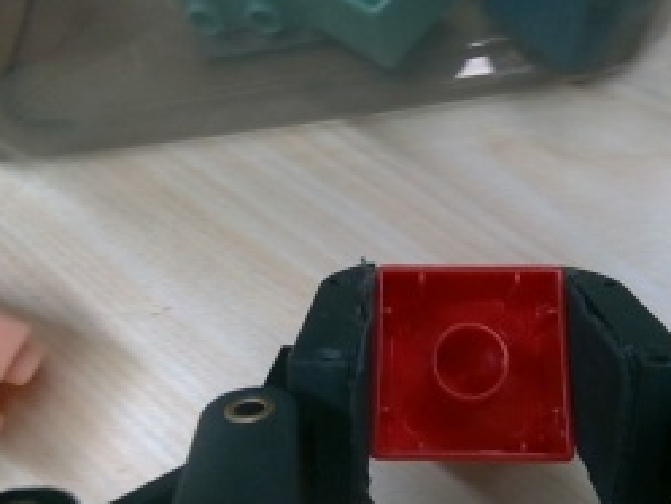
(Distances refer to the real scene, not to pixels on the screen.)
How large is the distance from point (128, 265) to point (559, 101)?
11.5 cm

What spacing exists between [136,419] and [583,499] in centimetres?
9.9

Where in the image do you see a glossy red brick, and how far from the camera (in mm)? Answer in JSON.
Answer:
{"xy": [470, 362], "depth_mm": 90}

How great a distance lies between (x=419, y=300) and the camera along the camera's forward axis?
94 millimetres

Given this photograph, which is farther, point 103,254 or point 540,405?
point 103,254

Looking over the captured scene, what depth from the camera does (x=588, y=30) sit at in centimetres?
12.6

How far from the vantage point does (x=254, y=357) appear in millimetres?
137

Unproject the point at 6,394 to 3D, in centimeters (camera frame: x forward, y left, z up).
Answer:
(14.9, 7.7, -3.4)

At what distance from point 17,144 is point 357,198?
0.10 metres

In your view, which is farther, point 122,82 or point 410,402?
point 122,82

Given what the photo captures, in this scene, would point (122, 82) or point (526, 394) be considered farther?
point (122, 82)

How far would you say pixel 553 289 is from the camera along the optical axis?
90mm

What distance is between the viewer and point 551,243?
12.9 cm

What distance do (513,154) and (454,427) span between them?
0.08m

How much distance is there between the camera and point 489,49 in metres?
0.15

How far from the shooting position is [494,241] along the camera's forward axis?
133 mm

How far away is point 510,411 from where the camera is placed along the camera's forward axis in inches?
3.39

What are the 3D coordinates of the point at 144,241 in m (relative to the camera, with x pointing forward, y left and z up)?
(0.156, 0.047, 0.003)
